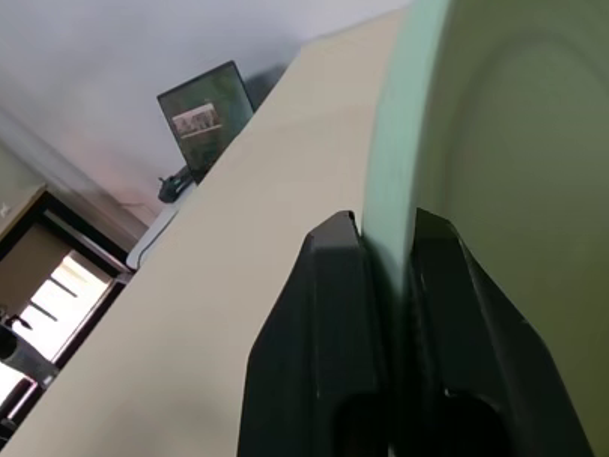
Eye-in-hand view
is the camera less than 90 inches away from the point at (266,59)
yep
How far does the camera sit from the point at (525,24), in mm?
Depth: 144 millimeters.
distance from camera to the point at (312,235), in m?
It's roughly 0.081 meters from the lens.
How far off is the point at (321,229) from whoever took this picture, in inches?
3.2 inches or so.
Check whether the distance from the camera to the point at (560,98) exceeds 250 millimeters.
nope
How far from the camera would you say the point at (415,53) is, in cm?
Approximately 8.1 centimeters.
